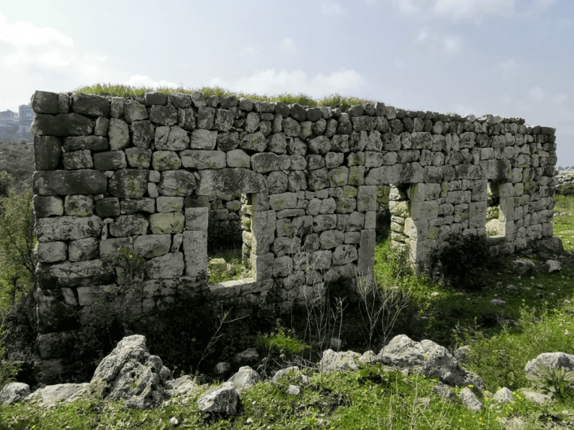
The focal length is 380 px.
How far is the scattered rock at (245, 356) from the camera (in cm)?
499.6
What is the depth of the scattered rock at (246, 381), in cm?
400.8
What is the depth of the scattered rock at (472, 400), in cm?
379.3
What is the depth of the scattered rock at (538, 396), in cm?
398.2
